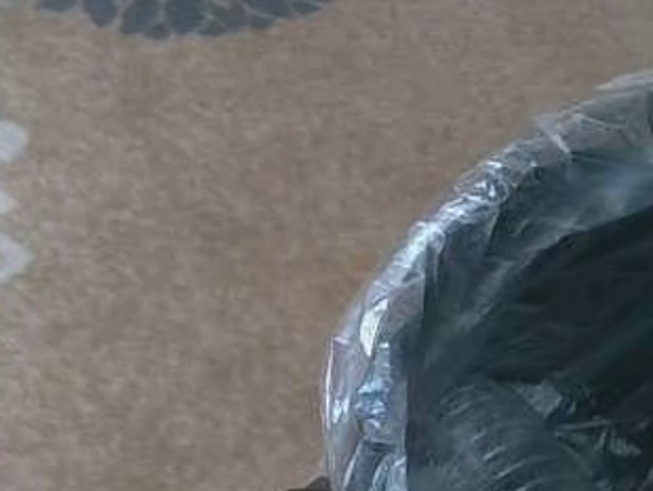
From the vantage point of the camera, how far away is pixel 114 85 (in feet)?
1.982

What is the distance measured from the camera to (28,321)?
48.5 cm

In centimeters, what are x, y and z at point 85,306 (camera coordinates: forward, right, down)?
(49.7, -14.6, 3.7)

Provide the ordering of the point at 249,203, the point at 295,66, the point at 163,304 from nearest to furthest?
the point at 163,304 → the point at 249,203 → the point at 295,66

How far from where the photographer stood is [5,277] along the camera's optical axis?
1.636 ft

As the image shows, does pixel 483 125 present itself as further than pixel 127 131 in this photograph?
Yes

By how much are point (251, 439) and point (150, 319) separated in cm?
9.8

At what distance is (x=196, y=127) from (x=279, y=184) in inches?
2.92

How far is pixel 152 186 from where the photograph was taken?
22.01 inches

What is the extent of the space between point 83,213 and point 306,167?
15.8cm

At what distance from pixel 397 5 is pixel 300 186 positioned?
0.219 m

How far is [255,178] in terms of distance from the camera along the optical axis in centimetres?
57.9

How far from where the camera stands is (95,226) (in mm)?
532

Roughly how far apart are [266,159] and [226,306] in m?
0.125

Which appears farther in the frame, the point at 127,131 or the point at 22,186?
the point at 127,131

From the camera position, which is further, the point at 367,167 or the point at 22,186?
the point at 367,167

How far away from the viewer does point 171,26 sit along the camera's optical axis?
2.128 ft

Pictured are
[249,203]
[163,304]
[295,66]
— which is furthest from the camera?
[295,66]

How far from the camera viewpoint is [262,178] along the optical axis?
0.580 metres

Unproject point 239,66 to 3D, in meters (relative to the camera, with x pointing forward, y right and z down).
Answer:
(0.638, -0.067, -0.134)

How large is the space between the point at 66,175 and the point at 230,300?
0.142 metres

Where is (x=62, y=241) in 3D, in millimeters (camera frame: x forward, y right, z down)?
(521, -167, -2)

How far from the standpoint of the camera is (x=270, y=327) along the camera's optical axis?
0.514 meters
